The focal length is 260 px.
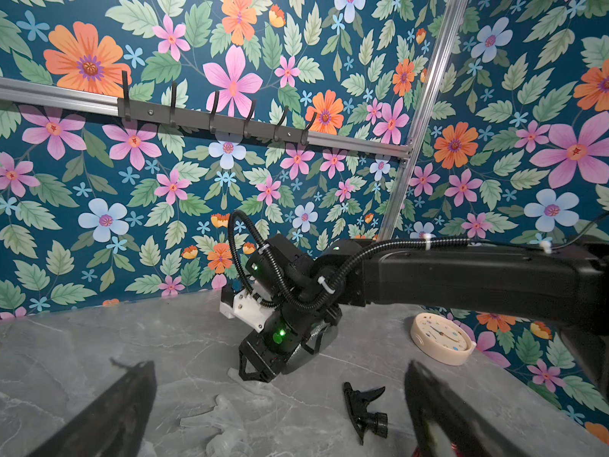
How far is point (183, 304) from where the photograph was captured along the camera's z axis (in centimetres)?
57.9

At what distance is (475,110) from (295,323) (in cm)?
70.4

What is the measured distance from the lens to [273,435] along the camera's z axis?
1.243 feet

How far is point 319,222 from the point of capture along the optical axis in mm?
798

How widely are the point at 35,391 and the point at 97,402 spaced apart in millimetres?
476

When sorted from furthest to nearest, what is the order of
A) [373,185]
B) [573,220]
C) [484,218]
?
[373,185] > [484,218] > [573,220]

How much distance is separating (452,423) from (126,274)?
66.2 centimetres

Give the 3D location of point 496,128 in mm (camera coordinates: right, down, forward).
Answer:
(462, -226, 662)

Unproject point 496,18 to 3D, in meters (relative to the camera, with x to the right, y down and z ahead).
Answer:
(0.454, -0.469, 0.653)

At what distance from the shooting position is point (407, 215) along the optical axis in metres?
0.878

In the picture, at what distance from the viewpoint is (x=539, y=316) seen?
0.233 m

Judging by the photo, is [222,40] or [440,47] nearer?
[222,40]

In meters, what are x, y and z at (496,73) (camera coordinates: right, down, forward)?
(0.459, -0.349, 0.657)

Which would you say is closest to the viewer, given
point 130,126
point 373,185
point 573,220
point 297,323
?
point 297,323

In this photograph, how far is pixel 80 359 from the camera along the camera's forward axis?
1.319 feet

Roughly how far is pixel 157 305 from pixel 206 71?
48.3 centimetres

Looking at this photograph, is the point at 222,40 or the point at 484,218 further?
the point at 484,218

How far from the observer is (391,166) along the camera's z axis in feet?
2.809

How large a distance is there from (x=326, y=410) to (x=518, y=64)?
2.622 feet

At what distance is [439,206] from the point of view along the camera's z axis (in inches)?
30.98

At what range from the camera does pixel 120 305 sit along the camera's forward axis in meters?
0.530

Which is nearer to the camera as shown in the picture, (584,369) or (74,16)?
(584,369)

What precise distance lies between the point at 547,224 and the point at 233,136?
0.709 m
